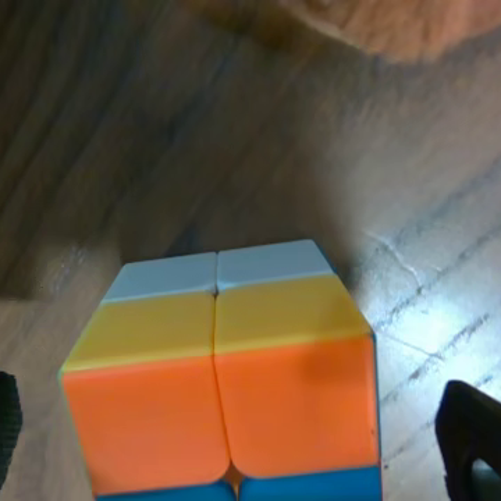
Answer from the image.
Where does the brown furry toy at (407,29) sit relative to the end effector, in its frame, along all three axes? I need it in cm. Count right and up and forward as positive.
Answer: (4.1, 7.4, 3.9)
